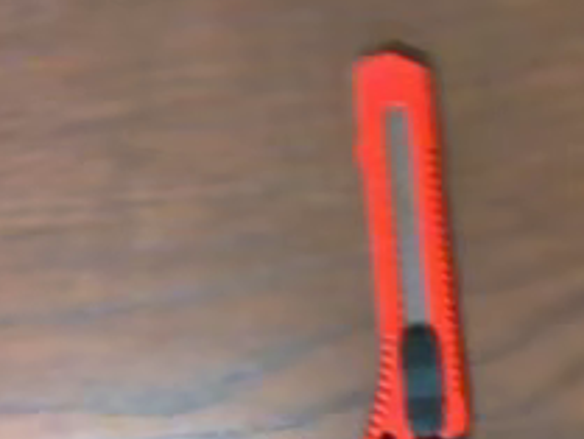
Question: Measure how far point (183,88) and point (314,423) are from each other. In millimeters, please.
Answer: About 121 millimeters.

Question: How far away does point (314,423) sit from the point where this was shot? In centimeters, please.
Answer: About 31.8 centimeters.

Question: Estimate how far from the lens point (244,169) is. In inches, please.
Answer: About 12.6 inches.

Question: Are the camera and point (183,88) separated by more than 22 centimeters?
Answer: Yes.

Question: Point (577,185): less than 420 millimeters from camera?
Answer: Yes.

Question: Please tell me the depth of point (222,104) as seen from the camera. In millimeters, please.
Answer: About 322 millimeters.

